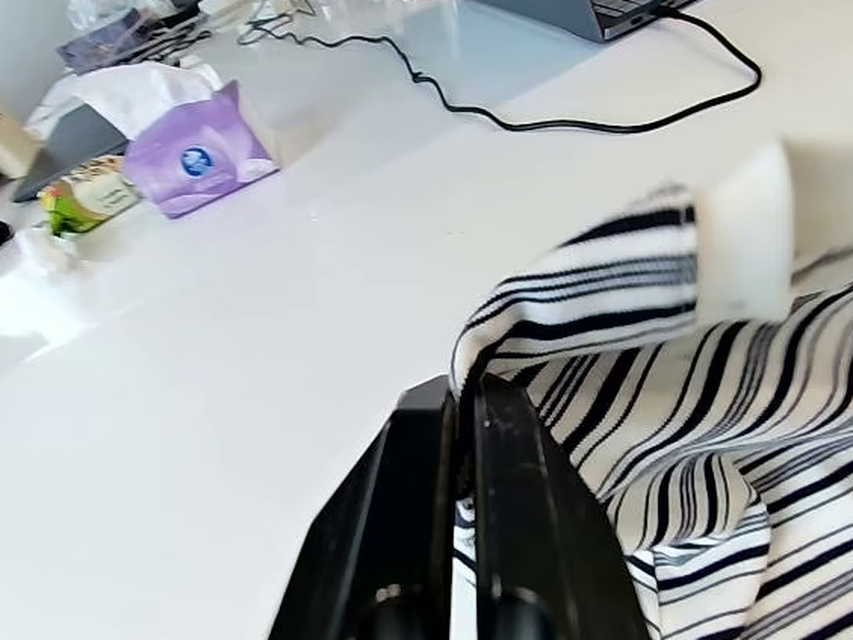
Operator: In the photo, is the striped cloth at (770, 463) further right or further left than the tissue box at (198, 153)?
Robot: Right.
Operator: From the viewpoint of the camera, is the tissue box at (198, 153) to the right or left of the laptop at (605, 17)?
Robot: Left.
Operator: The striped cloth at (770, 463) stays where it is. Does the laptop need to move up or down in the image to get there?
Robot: Down.
